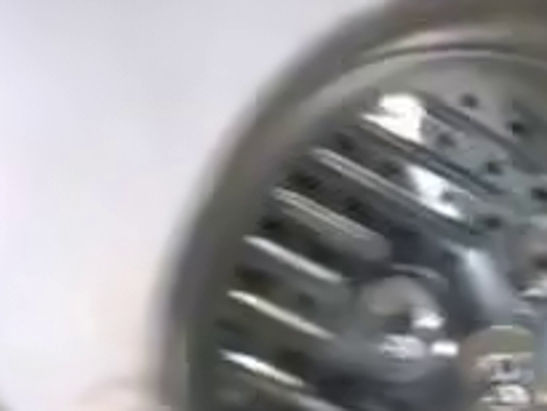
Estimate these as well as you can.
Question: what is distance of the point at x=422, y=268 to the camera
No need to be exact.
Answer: 37 cm

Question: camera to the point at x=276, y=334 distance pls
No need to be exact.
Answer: 36 cm

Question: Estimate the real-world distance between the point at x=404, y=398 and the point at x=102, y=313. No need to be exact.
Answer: 20 cm

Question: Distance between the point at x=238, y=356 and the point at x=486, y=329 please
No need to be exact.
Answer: 11 cm

